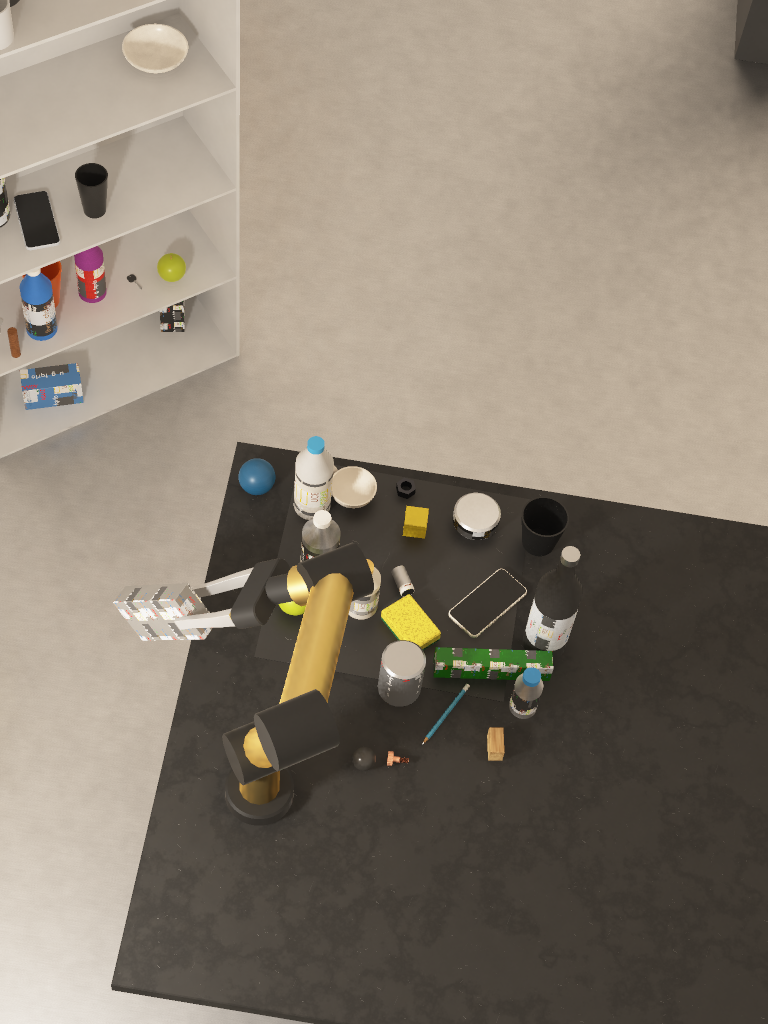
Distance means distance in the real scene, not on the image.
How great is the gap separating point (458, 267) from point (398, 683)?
1.839 metres

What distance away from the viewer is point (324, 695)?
8.321 ft

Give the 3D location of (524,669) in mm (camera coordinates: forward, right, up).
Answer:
(3054, 240, -269)

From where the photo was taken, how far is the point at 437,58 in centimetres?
495.9

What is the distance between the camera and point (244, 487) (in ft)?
10.568

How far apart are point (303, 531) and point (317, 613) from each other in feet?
1.442

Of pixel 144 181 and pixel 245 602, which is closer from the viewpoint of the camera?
pixel 245 602

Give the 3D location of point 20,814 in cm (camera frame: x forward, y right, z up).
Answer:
(368.9, -75.0, -62.4)

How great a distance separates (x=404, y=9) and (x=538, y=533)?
2.335 metres

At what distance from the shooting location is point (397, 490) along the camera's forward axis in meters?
3.272

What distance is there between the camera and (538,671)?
2.969 m

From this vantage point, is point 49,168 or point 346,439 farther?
point 346,439

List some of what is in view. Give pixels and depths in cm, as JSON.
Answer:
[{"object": "box", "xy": [490, 663], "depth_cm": 304.9}, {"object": "bowl", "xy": [353, 487], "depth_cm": 327.3}]

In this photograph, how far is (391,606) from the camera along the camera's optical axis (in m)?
3.119

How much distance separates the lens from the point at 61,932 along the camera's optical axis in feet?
11.685

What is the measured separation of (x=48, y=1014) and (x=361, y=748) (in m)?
0.991

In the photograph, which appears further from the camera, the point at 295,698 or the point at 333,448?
the point at 333,448

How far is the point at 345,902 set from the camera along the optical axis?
2.854m
